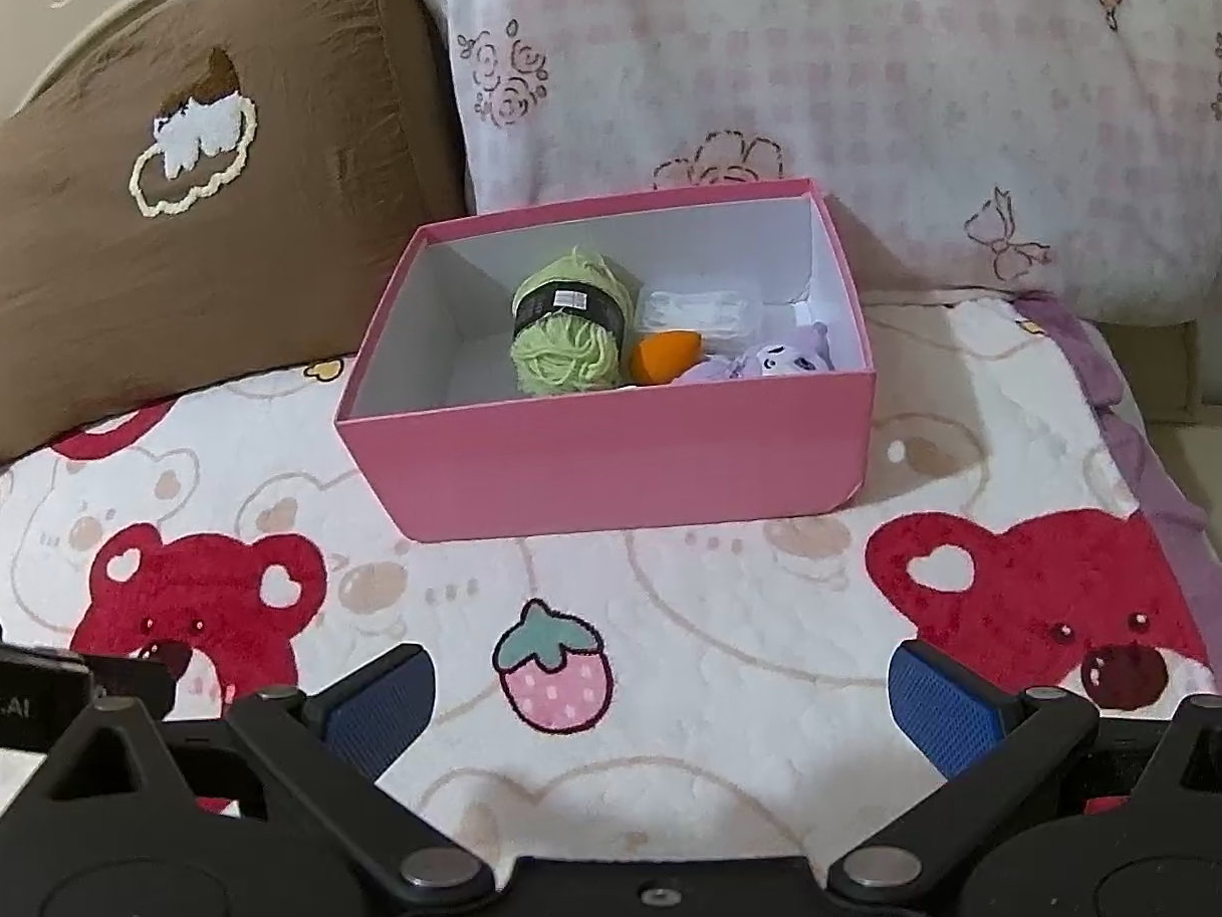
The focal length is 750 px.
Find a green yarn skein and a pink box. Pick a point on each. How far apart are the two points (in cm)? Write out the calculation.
Green yarn skein: pixel (567, 334), depth ≈ 40.3 cm
Pink box: pixel (626, 450), depth ≈ 34.2 cm
Difference in the image plane ≈ 7.5 cm
Depth difference = 40.3 - 34.2 = 6.1 cm
Total distance = √(difference in the image plane² + depth difference²) = √(7.5² + 6.1²) = 9.7 cm
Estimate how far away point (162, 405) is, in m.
0.519
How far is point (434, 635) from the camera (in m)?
0.362
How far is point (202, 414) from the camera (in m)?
0.503
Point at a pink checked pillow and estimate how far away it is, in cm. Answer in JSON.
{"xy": [846, 48], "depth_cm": 37.7}
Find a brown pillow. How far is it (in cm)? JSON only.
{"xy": [184, 219], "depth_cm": 43.6}
